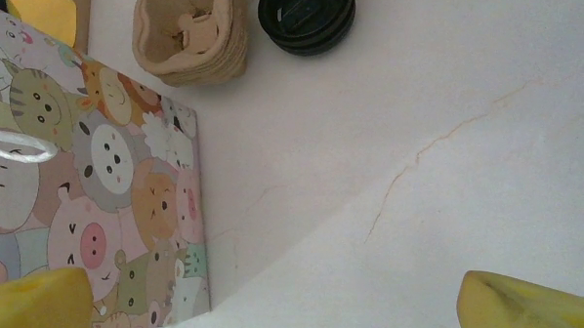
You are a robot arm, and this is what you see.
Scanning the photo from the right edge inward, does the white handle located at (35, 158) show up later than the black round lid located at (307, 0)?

yes

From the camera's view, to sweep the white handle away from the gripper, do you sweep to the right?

no

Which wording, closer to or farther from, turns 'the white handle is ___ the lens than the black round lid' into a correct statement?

closer to

